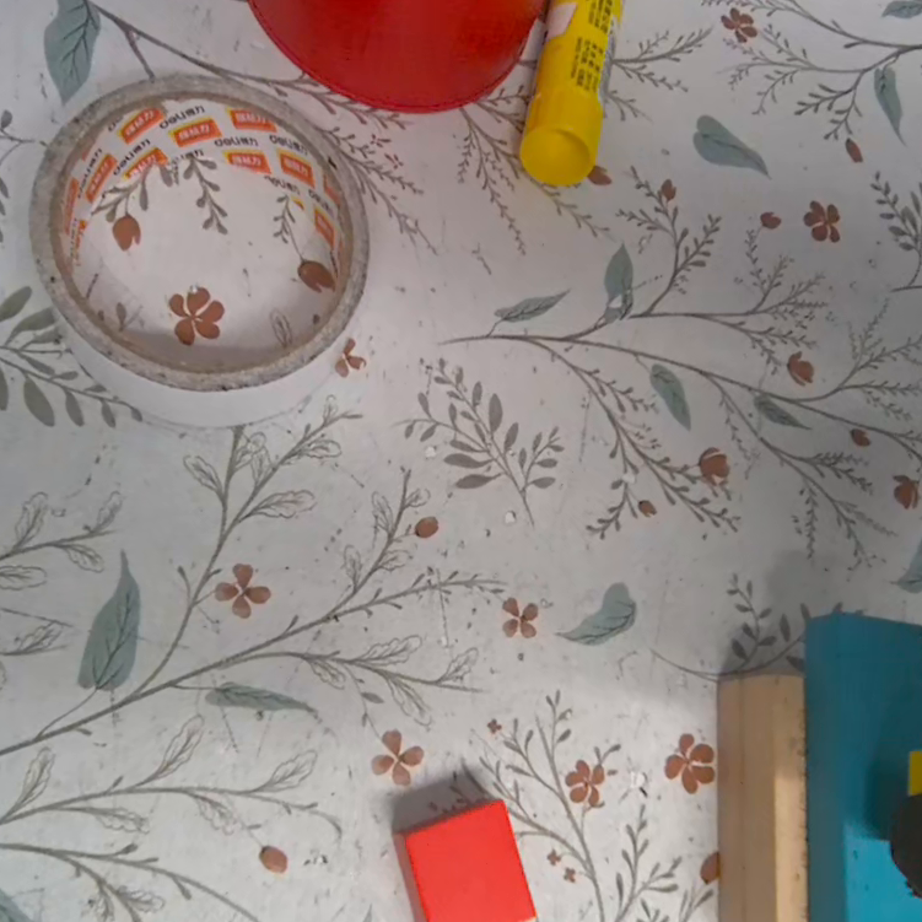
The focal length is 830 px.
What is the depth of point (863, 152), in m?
0.33
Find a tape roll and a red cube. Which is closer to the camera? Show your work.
Tape roll: pixel (201, 247), depth ≈ 25.3 cm
Red cube: pixel (465, 877), depth ≈ 22.0 cm
Compare the depths: 22.0 < 25.3
Closer to the camera: red cube
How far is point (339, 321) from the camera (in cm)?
23.2
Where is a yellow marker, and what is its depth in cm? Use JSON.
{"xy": [576, 42], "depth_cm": 27.2}
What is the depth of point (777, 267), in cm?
30.5
